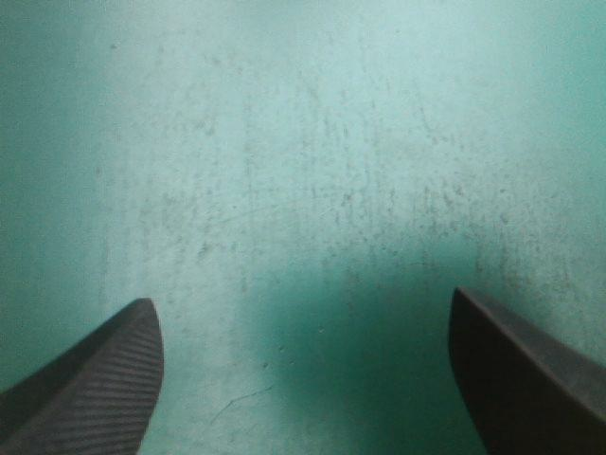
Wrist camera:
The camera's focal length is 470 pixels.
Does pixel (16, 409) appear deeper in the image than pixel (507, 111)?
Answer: no
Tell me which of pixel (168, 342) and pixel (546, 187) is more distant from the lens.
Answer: pixel (546, 187)
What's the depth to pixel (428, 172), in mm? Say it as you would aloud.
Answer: three hundred eighty-six millimetres
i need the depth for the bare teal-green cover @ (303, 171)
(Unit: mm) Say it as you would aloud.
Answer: three hundred forty-two millimetres
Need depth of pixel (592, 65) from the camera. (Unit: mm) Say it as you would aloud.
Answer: five hundred twelve millimetres
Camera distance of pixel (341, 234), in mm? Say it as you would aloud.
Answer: three hundred forty millimetres
